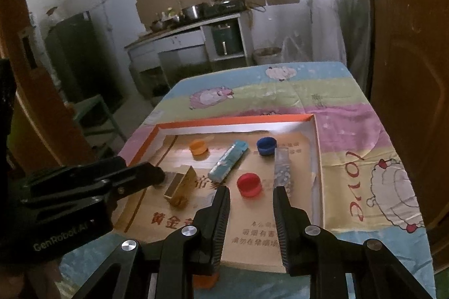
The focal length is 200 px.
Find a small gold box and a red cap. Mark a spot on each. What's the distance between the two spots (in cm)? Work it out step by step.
Small gold box: pixel (181, 187), depth ≈ 26.5 cm
Red cap: pixel (249, 184), depth ≈ 25.0 cm
Difference in the image plane ≈ 9.6 cm
Depth difference = 26.5 − 25.0 = 1.5 cm
Straight-line distance = √(difference in the image plane² + depth difference²) = √(9.6² + 1.5²) = 9.7 cm
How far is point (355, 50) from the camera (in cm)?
130.7
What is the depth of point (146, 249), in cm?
6.6
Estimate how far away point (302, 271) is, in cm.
6.4
